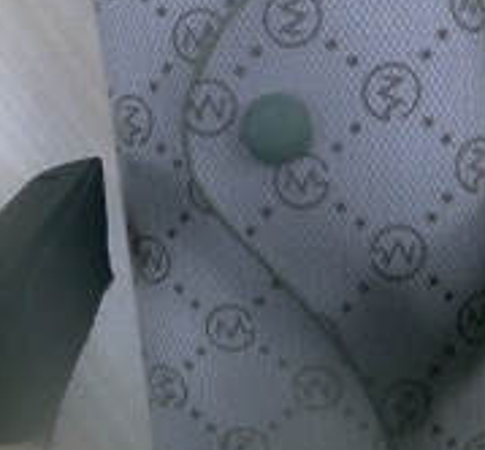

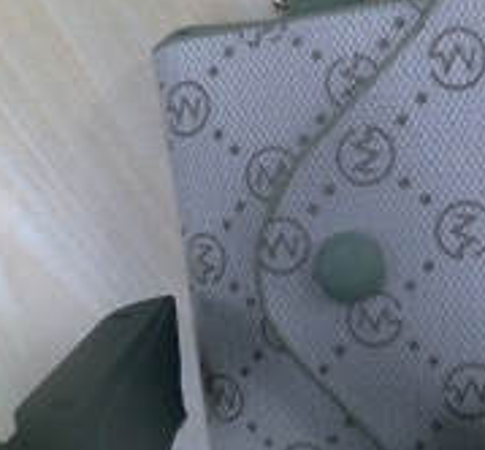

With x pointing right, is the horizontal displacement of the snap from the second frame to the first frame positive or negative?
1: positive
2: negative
2
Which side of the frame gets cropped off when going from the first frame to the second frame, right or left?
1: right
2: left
1
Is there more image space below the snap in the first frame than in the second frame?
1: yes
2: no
1
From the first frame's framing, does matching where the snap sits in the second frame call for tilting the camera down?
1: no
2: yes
1
